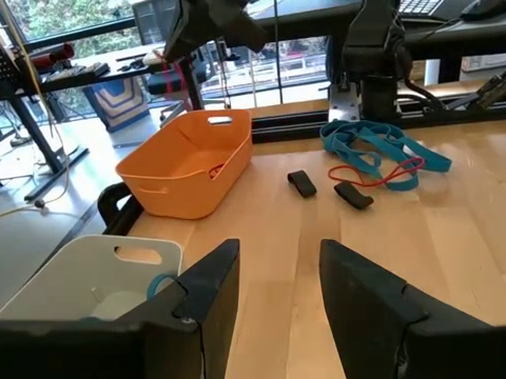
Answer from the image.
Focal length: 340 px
<question>For this image, determine the depth of the orange basket. Measure in millimeters.</question>
<answer>about 548 mm</answer>
<question>Please work out how wide the orange basket is. Measure in millimeters.</question>
<answer>about 213 mm</answer>
